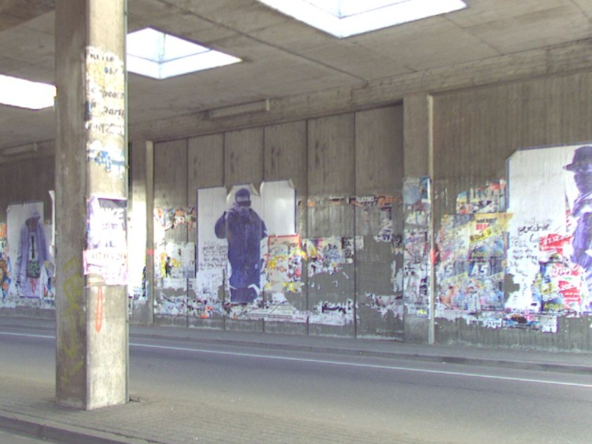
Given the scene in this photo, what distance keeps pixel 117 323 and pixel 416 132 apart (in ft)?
27.3

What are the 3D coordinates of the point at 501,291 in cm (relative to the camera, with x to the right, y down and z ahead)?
(346, 118, 1284)

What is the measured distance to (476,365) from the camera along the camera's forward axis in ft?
38.1

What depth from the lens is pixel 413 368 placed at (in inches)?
428

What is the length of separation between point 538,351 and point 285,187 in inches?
230

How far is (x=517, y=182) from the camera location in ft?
42.1

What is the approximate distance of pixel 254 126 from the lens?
51.5ft

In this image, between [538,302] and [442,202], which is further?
[442,202]

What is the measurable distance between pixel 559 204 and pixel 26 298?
566 inches

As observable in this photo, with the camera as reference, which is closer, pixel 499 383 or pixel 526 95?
pixel 499 383

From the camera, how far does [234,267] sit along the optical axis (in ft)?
52.2

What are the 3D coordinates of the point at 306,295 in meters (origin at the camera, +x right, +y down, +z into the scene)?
(0.20, 1.49, 14.92)

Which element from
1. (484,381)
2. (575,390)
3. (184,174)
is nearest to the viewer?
(575,390)

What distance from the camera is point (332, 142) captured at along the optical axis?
581 inches

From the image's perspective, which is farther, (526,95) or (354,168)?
(354,168)

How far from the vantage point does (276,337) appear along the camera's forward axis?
14872 mm

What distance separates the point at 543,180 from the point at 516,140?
821 millimetres

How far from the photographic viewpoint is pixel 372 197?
14255 millimetres

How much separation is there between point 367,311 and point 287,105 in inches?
175

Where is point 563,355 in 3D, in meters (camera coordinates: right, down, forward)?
(4.13, 2.05, 11.82)

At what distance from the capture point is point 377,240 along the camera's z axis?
14.1 m

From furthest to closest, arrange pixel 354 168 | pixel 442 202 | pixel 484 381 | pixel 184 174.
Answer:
pixel 184 174, pixel 354 168, pixel 442 202, pixel 484 381

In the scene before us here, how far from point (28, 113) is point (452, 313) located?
32.1 ft
